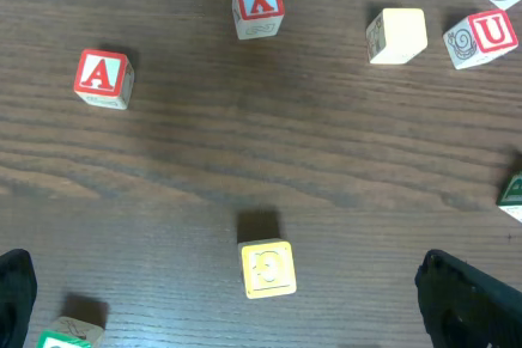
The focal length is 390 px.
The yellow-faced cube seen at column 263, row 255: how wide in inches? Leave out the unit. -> 1.2
